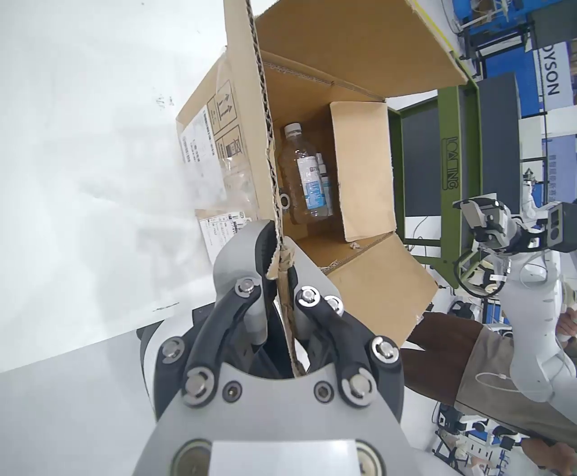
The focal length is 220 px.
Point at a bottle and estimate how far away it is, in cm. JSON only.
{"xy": [297, 161], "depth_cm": 34.9}
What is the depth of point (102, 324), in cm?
27.1
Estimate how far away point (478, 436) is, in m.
2.81
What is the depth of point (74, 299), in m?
0.25
